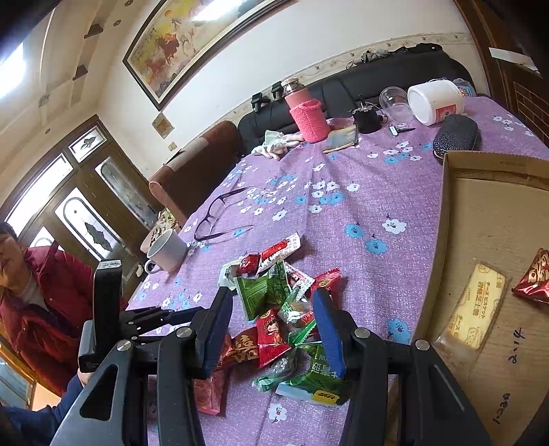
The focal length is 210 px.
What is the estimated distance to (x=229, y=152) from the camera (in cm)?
168.6

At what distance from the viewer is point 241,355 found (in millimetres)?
171

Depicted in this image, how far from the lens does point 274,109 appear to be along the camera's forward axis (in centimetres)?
137.1

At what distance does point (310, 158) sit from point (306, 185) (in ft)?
0.411

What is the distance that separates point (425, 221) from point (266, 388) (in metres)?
0.226

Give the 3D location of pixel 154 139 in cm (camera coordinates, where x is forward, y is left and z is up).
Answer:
(229.4, 156.0, 130.5)

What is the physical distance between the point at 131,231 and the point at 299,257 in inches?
130.77

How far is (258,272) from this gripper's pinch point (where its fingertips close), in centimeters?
14.1

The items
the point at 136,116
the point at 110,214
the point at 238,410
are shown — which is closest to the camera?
the point at 238,410

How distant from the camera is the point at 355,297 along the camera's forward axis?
17.7 cm

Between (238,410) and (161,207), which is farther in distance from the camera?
(161,207)

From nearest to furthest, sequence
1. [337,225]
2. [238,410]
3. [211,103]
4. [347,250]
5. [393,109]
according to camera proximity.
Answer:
[238,410] → [347,250] → [337,225] → [393,109] → [211,103]

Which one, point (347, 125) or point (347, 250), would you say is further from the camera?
point (347, 125)

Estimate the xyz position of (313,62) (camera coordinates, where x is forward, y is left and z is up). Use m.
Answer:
(1.145, -0.310, 1.298)

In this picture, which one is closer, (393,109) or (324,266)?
(324,266)

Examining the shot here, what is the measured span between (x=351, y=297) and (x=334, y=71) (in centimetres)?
164.4

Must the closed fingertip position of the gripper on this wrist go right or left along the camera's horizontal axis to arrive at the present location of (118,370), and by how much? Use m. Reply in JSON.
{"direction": "left", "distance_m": 0.056}

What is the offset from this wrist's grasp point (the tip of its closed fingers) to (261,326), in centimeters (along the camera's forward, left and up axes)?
(6.3, 1.1, -5.0)

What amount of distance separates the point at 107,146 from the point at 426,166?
3.796m

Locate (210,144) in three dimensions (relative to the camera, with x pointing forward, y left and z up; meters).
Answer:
(1.569, 0.499, 0.766)

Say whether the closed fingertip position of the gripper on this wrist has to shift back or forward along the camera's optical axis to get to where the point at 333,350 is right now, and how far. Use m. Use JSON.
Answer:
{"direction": "back", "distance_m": 0.055}

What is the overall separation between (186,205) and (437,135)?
1.503 m

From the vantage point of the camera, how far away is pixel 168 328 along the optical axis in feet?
0.976

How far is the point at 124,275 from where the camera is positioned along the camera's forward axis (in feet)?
8.473

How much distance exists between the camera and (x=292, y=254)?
266 mm

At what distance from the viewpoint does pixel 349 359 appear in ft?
0.207

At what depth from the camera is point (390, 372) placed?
0.197 feet
